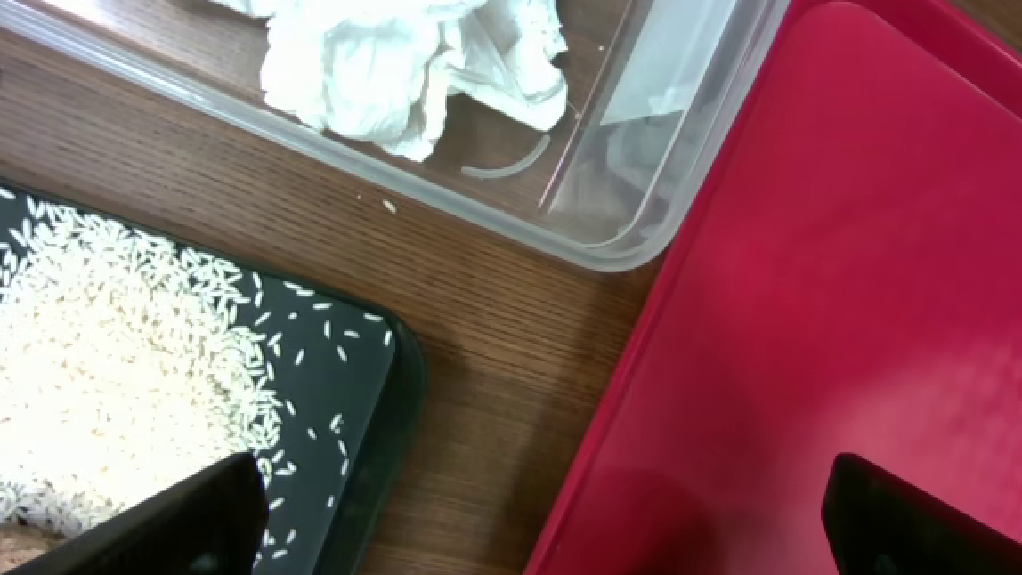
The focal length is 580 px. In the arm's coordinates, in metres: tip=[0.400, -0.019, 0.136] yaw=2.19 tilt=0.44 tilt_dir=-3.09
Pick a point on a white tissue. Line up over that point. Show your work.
White tissue: pixel (406, 38)
Where the gripper would land: (458, 328)
Gap right in the image: about -0.020 m
Gap up in the image: about 0.101 m
Image right, in the arm's axes = (cos(yaw), sin(yaw)) = (cos(2.19), sin(2.19)) = (-0.580, 0.814)
Image up, in the arm's axes = (-sin(yaw), cos(yaw)) = (-0.814, -0.580)
Move = gap right * image right + gap up * image up = -0.020 * (-0.580, 0.814) + 0.101 * (-0.814, -0.580) = (-0.071, -0.075) m
New position = tip + move = (0.400, -0.019) + (-0.071, -0.075) = (0.329, -0.094) m
Distance to move = sqrt((-0.071)^2 + (-0.075)^2) = 0.103 m
Lined up before moving (within 0.02 m)? 0.103 >= 0.02, so no
